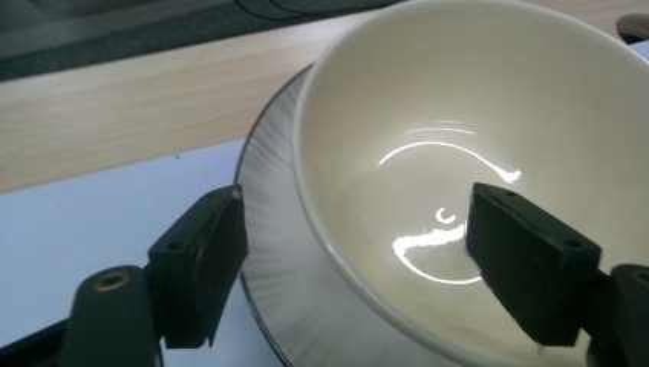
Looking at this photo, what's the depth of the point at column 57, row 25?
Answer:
The depth is 45.3 in.
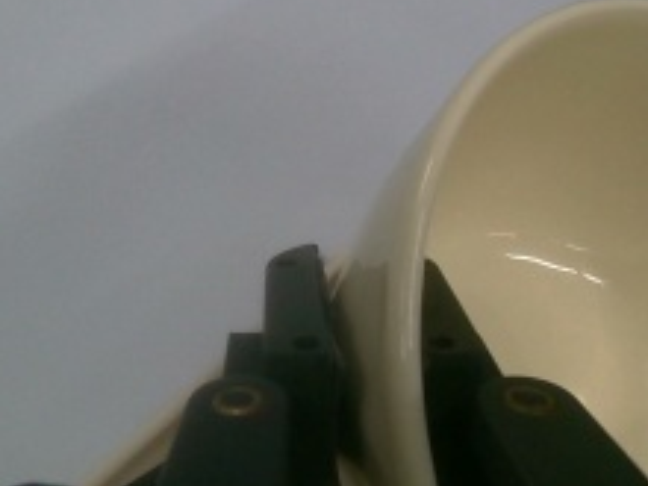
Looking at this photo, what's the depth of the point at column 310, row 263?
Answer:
The depth is 4.0 in.
